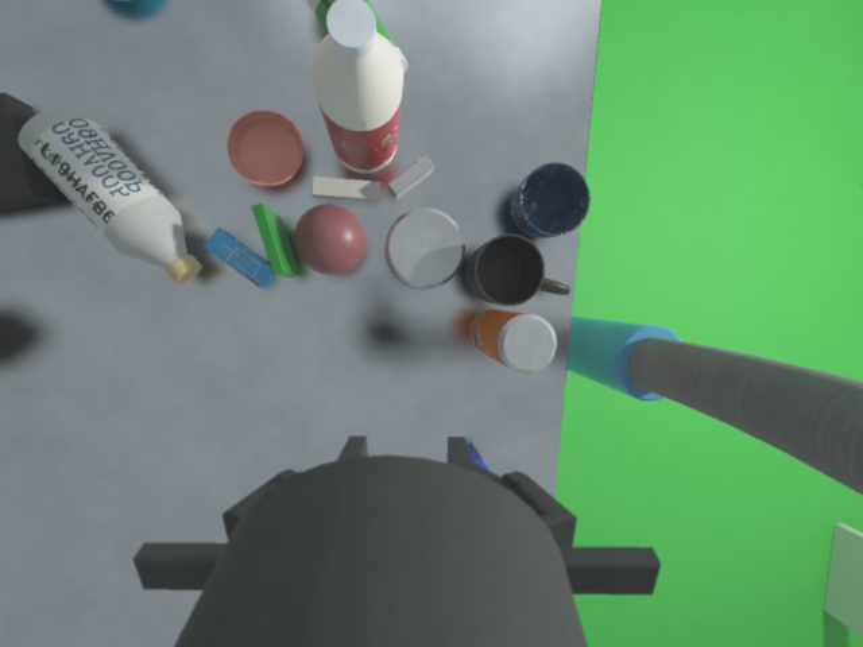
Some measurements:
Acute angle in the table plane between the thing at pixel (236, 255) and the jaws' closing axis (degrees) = 37 deg
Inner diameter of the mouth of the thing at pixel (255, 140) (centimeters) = 7 cm
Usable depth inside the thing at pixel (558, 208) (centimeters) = 5 cm
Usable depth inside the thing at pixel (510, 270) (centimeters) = 6 cm
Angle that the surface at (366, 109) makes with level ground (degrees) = 63 deg
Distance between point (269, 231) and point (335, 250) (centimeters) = 6 cm
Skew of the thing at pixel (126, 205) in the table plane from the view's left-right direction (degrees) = 50 deg
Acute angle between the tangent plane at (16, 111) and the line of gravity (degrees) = 1 deg
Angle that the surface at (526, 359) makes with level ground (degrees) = 0 deg
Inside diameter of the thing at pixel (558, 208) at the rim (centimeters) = 7 cm
